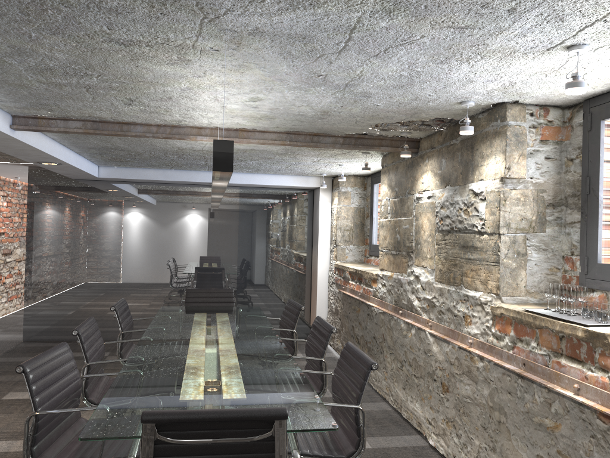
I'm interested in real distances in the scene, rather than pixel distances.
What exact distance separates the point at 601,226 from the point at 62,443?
2.76 meters

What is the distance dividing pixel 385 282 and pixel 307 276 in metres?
2.58

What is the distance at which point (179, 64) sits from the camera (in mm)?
2341

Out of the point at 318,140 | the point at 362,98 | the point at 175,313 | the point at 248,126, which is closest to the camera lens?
the point at 362,98

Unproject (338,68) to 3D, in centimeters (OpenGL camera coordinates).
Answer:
(15, 71, -233)

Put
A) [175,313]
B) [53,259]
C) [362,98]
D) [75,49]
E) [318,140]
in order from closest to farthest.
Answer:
[75,49] → [362,98] → [318,140] → [175,313] → [53,259]

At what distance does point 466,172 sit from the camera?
127 inches

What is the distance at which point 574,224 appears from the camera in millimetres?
2794

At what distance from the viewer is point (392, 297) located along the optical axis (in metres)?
4.42

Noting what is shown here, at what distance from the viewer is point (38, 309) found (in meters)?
6.52

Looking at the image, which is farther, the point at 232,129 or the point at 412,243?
the point at 412,243

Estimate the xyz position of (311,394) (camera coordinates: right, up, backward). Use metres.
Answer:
(0.03, -0.73, -2.33)

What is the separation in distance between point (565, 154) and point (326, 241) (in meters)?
4.09

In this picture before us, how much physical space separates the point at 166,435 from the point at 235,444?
233 millimetres

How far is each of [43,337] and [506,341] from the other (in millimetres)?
5782

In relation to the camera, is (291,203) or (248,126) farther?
(291,203)

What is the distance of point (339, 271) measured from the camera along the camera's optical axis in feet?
20.3

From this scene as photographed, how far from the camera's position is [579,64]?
2.19m

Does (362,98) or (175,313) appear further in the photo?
(175,313)

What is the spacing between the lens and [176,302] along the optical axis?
22.4 feet

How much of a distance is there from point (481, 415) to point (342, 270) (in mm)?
3195

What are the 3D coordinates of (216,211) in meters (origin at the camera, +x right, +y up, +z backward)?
(-1.16, 0.23, -6.92)

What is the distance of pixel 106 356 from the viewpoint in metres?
5.84
